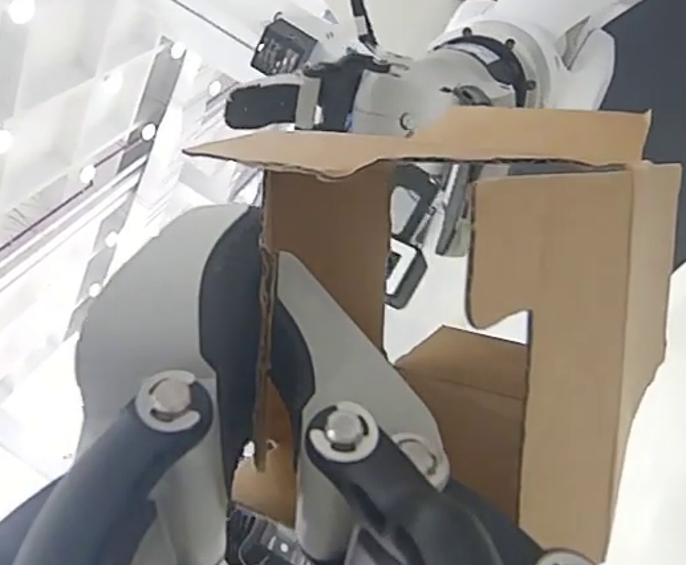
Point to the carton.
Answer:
(329, 251)

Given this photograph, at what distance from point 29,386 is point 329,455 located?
8895 mm

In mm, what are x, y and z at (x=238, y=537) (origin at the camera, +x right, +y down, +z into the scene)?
(-540, 1328, 3272)

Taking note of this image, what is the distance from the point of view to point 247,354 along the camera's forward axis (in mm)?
116

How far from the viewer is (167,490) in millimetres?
84

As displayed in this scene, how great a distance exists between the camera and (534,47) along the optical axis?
0.363 meters

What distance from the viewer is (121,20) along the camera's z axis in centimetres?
721.1

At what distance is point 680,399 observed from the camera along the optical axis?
49.1 cm

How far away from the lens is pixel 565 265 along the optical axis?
0.135 m

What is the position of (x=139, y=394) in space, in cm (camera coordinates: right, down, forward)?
(-2.8, 1.6, 8.7)

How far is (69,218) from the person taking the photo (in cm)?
804.7

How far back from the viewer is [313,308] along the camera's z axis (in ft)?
0.384
